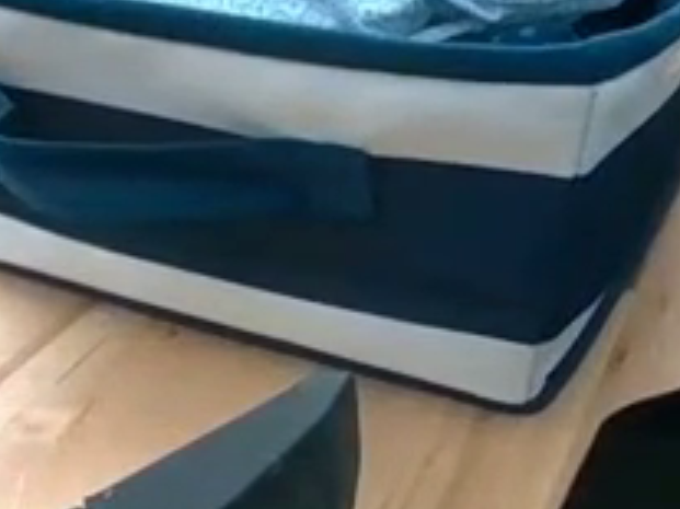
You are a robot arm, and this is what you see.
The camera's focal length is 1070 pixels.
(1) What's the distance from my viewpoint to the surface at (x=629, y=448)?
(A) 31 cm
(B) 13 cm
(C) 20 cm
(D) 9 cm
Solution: A
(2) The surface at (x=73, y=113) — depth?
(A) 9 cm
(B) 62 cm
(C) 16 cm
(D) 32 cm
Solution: D
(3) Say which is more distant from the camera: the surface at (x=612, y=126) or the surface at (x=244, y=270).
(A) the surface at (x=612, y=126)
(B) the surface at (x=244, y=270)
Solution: B
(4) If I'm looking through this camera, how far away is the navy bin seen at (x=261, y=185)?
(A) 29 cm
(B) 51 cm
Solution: A
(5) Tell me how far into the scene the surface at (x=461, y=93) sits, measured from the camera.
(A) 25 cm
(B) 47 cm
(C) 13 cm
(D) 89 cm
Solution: A
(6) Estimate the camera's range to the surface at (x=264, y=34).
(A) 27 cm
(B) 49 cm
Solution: A
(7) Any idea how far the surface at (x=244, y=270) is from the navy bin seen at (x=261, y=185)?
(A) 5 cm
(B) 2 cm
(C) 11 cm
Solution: A
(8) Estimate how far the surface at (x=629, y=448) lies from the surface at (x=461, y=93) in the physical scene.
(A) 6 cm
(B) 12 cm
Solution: B
